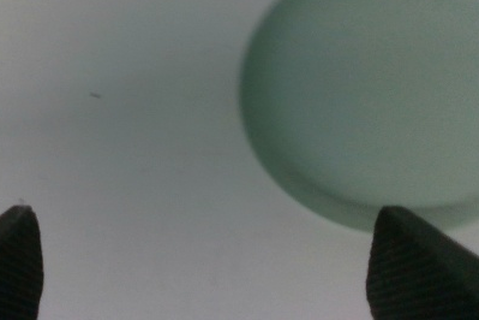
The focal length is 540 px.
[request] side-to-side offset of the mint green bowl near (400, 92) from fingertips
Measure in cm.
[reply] right 13.2 centimetres
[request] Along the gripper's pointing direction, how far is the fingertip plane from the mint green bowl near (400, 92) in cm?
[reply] 22.0 centimetres
